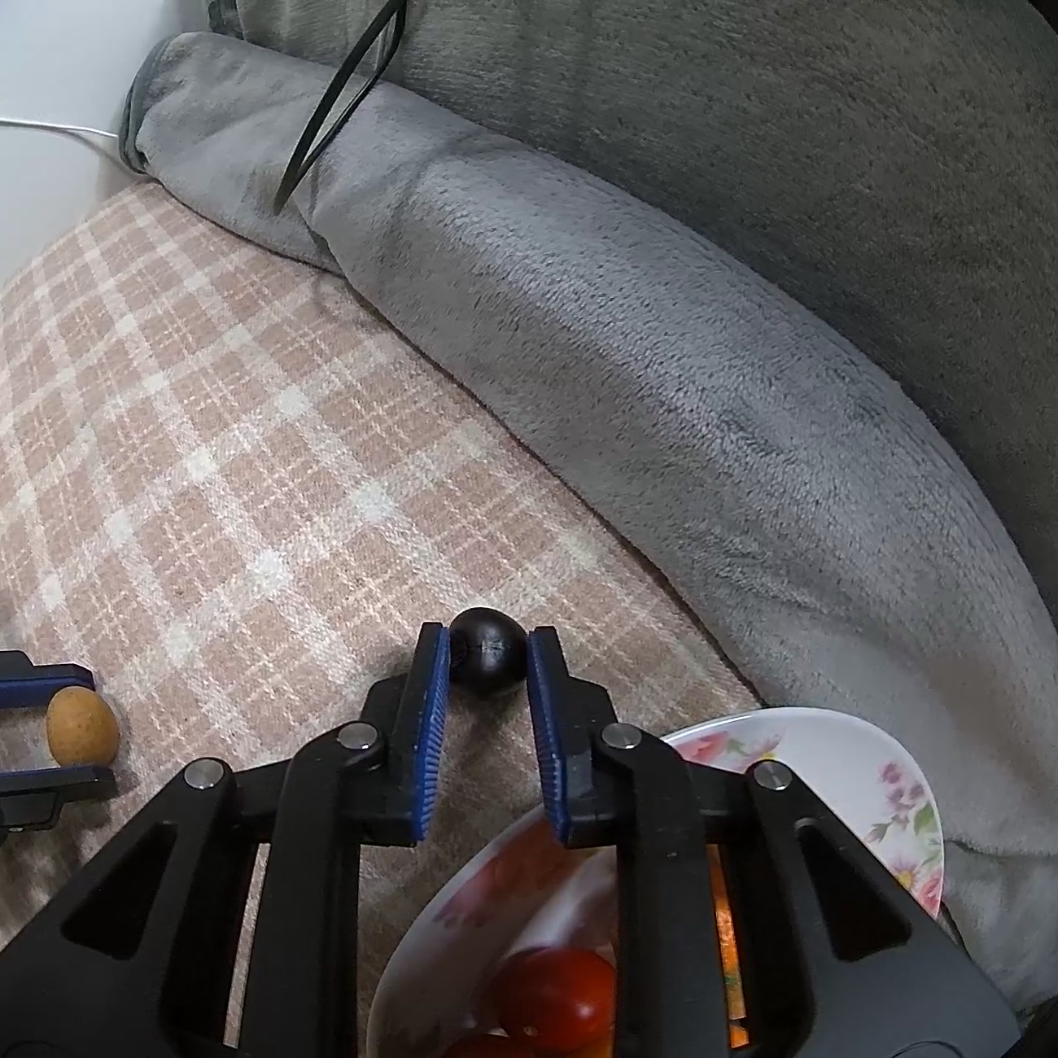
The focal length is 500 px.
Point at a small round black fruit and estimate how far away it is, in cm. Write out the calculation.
Location: (487, 652)
Edges: (488, 608), (488, 694)
Size in pixels = 694 - 608 = 86 px
Actual size ≈ 2.2 cm
Depth = focal length × actual size / size in pixels = 500 × 2.2 / 86 = 12.8 cm
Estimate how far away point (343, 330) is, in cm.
17.5
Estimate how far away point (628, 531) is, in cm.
14.2
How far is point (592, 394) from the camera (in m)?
0.125
